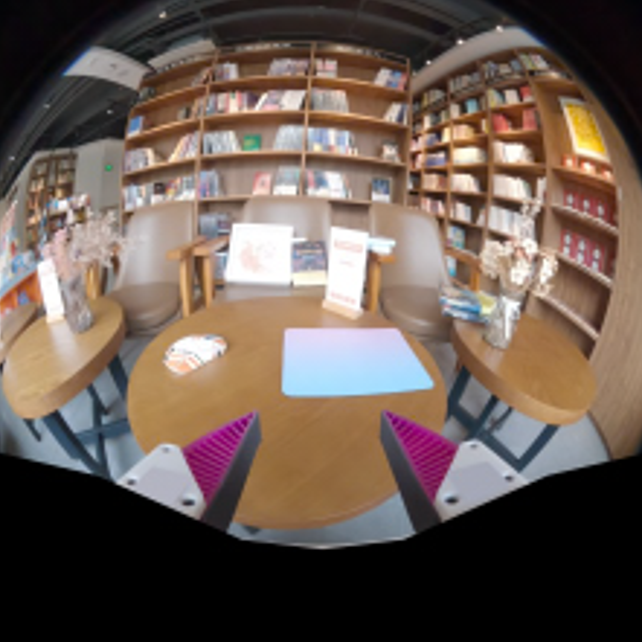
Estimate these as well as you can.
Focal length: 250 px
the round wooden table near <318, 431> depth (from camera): 31.9 cm
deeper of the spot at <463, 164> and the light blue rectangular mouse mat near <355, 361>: the spot at <463, 164>
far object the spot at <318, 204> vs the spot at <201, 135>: the spot at <201, 135>
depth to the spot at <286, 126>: 151.2 cm
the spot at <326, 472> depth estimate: 26.2 cm
